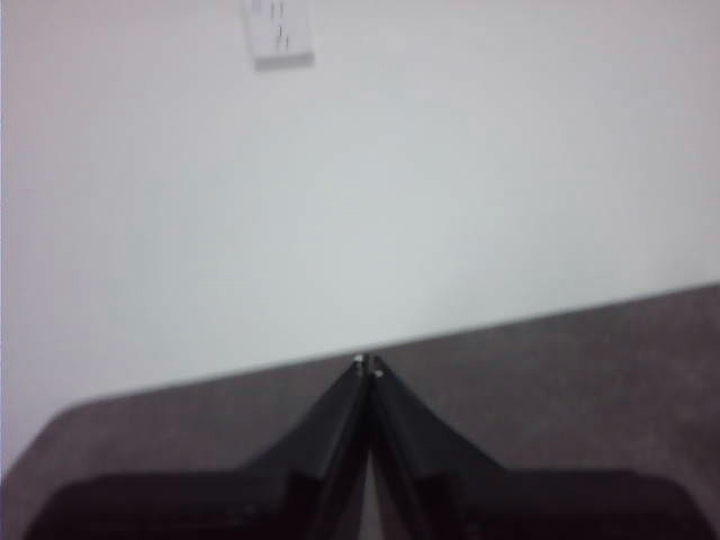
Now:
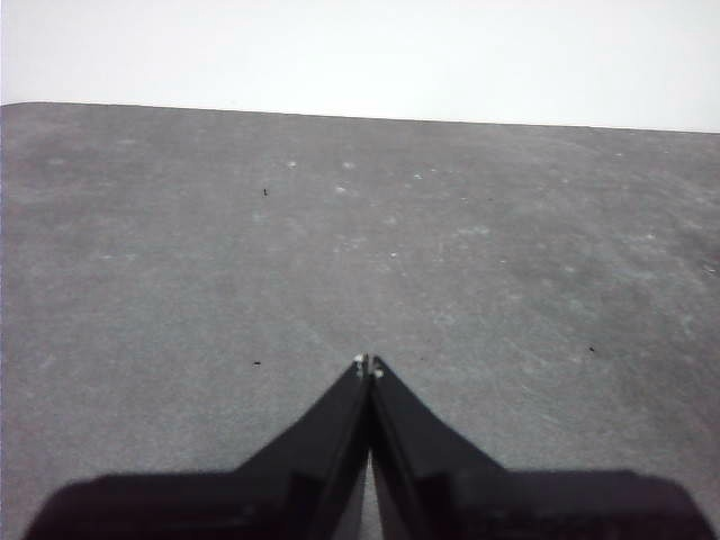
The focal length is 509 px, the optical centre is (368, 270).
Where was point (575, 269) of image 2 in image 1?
hidden
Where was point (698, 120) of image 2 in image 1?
[670, 285]
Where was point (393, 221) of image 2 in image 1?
hidden
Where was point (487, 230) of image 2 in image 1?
hidden
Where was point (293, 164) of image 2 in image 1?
hidden
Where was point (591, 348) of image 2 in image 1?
out of view
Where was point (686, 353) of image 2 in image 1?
out of view
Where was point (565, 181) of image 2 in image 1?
[561, 390]
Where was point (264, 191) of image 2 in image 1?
hidden
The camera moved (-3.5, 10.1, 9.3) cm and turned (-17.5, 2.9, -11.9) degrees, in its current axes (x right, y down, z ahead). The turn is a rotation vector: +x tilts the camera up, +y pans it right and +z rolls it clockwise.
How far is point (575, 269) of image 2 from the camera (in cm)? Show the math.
Match in image 1: hidden, so can't triangulate
Depth: about 44.2 cm
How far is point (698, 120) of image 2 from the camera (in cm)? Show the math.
Match in image 1: (670, 285)
Lens distortion: small
Without the rotation = (670, 285) rotated by (17.5, -2.9, 11.9) degrees = (648, 189)
Disparity in y = 189 - 120 = 69 px
Pixels from centre = 189 - 270 = -81 px
Depth = (focal length * move down - pixels from centre * move ahead) / disparity = (509 * 10.1 - (-81) * 9.3) / 69 = (5140.9 - (-753.3)) / 69 = 5894.2 / 69 = 85.4 cm
